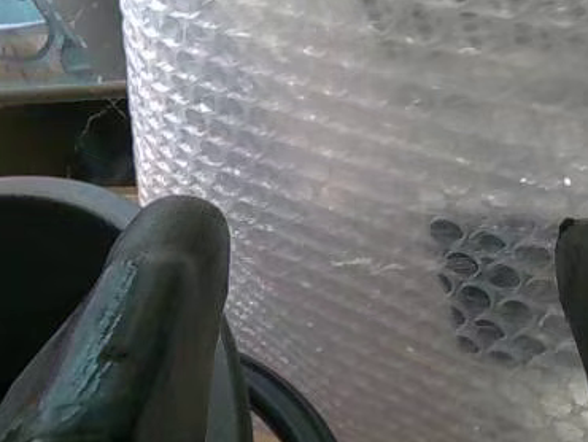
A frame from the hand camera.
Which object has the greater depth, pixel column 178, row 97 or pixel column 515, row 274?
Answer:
Pixel column 178, row 97.
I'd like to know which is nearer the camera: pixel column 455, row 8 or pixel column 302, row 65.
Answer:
Pixel column 455, row 8.
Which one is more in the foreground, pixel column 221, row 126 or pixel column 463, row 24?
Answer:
Pixel column 463, row 24.
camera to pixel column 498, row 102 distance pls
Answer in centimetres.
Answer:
12.6 centimeters.
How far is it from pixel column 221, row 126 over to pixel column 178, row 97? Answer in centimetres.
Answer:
1.8 centimeters.
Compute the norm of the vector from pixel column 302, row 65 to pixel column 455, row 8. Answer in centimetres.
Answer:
4.1 centimeters.
